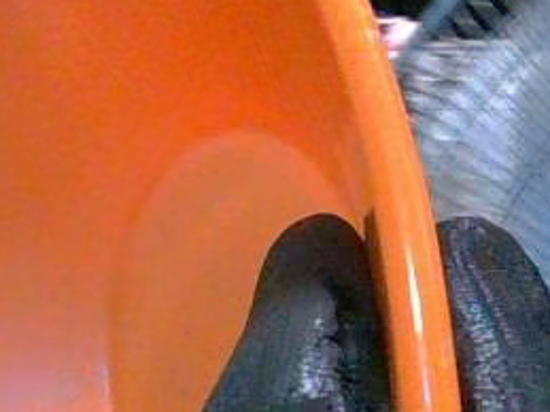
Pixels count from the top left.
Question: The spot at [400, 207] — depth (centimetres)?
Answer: Around 6.7 centimetres.

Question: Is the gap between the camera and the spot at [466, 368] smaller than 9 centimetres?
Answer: Yep.

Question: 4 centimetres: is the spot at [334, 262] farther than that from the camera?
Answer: Yep.

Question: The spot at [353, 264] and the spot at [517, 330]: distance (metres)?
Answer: The distance is about 0.016 metres.

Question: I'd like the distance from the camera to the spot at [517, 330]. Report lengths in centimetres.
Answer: About 6.9 centimetres from the camera.

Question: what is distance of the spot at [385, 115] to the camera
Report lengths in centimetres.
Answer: I'd estimate 6.8 centimetres.

